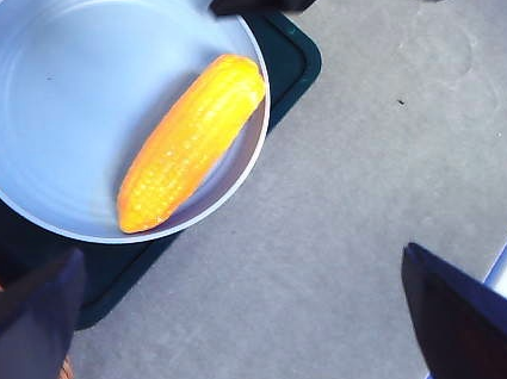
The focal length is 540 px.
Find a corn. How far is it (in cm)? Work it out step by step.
Location: (203, 123)
Endpoints: (121, 228), (251, 61)
Span in pixels = √((251 − 121)² + (228 − 61)²) = 212 px
Real span ≈ 14.1 cm
Depth = focal length × real span / span in pixels = 540 × 14.1 / 212 = 35.9 cm
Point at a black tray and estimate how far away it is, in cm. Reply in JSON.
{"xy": [10, 246], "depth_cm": 34.6}
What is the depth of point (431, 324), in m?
0.10
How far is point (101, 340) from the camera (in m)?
0.34
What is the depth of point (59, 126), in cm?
37.5
